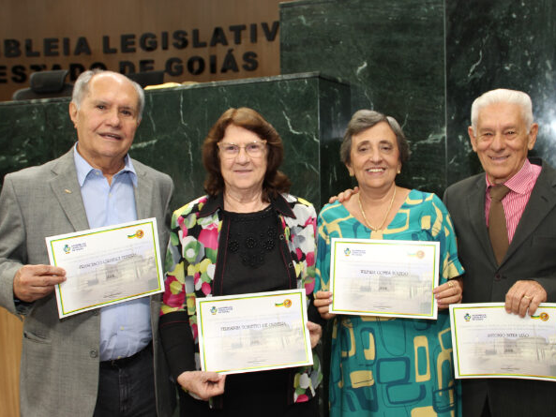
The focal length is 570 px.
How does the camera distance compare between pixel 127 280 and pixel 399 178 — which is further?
pixel 399 178

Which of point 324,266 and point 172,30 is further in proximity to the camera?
point 172,30

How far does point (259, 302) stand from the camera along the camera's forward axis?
5.83ft

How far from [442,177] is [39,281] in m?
2.05

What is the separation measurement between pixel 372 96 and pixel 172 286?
64.7 inches

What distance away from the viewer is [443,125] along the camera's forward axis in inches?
116

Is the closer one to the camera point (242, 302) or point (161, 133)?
point (242, 302)

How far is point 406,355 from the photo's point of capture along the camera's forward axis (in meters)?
1.95

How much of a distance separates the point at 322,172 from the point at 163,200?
95 cm

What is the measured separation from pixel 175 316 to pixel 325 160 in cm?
125

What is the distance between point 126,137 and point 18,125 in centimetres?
190

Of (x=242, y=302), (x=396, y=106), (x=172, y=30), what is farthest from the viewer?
(x=172, y=30)

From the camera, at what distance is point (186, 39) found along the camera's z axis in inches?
258

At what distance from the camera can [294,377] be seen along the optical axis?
1.90m

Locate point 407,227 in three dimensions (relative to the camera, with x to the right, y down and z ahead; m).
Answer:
(0.46, 0.07, 1.99)

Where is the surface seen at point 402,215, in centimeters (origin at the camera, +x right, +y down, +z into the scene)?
(45, 2, 201)

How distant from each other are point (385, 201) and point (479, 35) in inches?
53.3

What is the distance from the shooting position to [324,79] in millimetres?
2822

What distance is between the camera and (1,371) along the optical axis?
322cm

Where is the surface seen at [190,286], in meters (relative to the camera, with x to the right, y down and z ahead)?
(-0.29, 0.26, 1.91)

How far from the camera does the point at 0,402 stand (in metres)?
3.24

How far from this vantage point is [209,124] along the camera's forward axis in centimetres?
309

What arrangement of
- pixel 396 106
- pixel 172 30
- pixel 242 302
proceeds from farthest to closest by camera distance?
pixel 172 30 → pixel 396 106 → pixel 242 302
